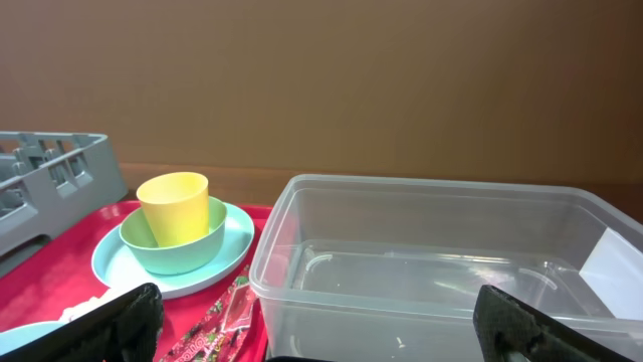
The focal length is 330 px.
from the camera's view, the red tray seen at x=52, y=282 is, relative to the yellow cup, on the left.
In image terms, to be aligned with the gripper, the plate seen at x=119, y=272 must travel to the right.
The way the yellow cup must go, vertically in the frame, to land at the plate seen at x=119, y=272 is down.
